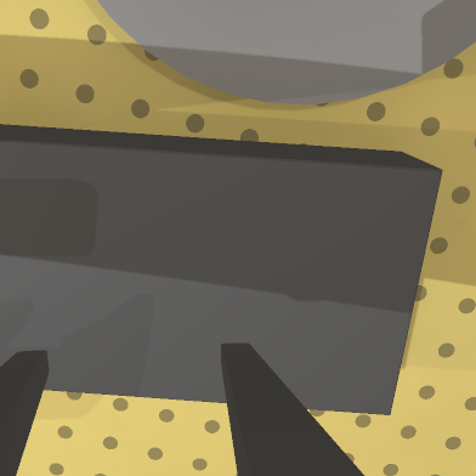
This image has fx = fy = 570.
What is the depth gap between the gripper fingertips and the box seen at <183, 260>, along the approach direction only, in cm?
The box seen at <183, 260> is 10.4 cm ahead.
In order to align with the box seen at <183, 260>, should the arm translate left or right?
It's right for the box seen at <183, 260>.
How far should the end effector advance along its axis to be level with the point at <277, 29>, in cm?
Looks like 14.1 cm.
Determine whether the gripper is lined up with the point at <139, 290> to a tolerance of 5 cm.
Yes
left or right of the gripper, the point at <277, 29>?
My answer: right.
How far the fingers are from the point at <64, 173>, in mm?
The gap is 114 mm.
